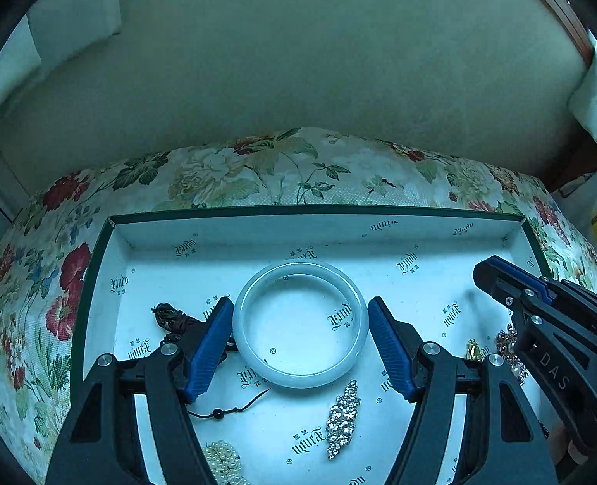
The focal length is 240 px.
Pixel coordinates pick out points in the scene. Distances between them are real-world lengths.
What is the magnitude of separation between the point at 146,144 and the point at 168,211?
0.183 metres

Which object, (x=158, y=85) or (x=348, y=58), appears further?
(x=348, y=58)

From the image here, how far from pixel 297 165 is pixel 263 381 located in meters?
0.167

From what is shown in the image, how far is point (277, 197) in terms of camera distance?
17.8 centimetres

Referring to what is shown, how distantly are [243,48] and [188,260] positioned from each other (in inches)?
8.91

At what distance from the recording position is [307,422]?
3.90 inches

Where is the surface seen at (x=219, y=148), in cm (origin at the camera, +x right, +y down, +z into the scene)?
(-8.4, -10.0, 23.0)

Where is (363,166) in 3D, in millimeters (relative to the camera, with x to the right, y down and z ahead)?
(59, -70, 205)

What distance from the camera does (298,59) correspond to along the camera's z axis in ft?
0.706

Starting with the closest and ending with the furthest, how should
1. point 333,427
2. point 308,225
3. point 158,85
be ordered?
point 333,427
point 308,225
point 158,85

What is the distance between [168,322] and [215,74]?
0.819 feet

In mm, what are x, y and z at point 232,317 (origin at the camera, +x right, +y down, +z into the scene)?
(-34, 39, 115)

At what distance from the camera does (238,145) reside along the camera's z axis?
0.748 ft

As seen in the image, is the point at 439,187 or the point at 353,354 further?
the point at 439,187

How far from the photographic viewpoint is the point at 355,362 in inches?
4.63

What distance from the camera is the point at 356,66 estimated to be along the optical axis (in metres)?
0.230

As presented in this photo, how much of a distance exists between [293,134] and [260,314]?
17.9cm

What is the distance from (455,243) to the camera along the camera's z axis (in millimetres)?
158

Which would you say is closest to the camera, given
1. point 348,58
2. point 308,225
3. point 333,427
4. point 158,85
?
point 333,427

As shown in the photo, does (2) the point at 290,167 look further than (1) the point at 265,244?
Yes

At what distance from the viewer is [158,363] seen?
2.53 inches

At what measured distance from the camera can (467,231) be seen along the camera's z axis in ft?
0.494

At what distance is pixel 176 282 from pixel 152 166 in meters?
0.164
